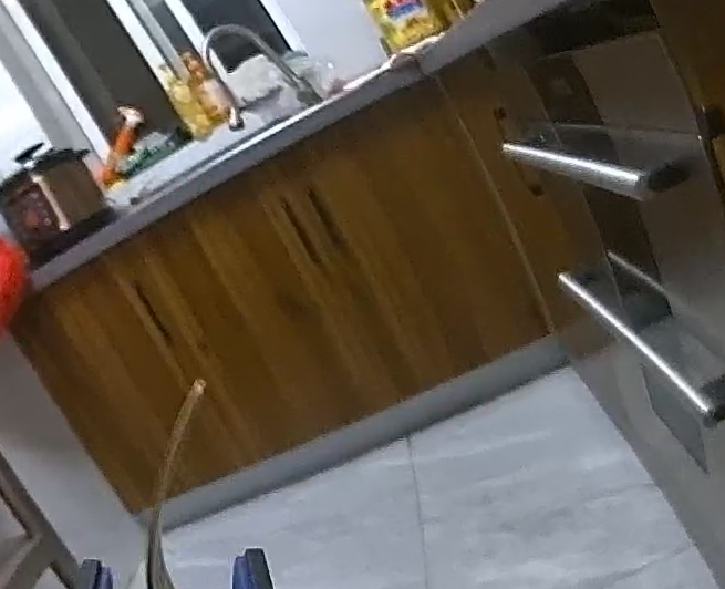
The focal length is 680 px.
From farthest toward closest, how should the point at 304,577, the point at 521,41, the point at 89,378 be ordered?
the point at 89,378, the point at 304,577, the point at 521,41

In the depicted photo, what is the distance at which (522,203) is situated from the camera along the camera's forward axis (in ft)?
4.177

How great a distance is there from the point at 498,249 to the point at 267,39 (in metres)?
1.019

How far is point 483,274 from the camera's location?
1.553 metres

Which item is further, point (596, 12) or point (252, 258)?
point (252, 258)

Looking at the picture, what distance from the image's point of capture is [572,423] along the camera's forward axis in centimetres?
139.2

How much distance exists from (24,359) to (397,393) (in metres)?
0.940

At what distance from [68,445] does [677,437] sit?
4.636 feet

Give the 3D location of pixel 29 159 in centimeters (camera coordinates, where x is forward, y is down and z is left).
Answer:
(165.2, -38.9, 86.3)

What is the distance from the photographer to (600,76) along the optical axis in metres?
0.580

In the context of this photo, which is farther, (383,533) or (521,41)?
(383,533)

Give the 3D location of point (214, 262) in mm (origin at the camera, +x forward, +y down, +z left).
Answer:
(1528, -74, 334)

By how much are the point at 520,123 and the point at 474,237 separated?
57.9 centimetres

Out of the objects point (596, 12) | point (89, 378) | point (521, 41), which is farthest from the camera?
point (89, 378)

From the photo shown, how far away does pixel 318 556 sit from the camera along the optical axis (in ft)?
4.377

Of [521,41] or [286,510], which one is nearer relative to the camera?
[521,41]

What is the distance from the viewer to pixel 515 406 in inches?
61.25

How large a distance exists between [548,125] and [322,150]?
2.370ft

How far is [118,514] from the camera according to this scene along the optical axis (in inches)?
65.16

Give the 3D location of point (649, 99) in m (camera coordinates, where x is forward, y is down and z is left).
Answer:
(0.501, -0.160, -0.237)

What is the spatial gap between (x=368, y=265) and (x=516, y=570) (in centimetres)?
74.7

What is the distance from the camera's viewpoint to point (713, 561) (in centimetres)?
80.8

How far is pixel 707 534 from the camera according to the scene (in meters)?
0.814
